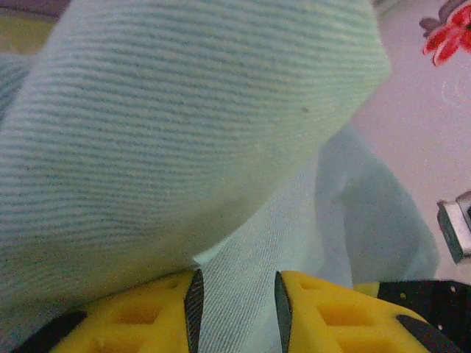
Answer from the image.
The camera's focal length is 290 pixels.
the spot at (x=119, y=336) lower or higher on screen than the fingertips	Lower
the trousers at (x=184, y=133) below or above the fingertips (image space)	Above
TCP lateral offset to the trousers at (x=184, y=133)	Left: 10 millimeters
